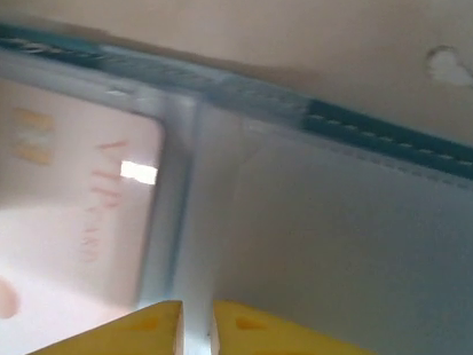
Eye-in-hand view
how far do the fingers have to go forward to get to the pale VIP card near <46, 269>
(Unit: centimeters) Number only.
1.3
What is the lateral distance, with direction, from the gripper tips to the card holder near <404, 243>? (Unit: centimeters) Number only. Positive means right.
+3.9
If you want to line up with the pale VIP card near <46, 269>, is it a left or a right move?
left
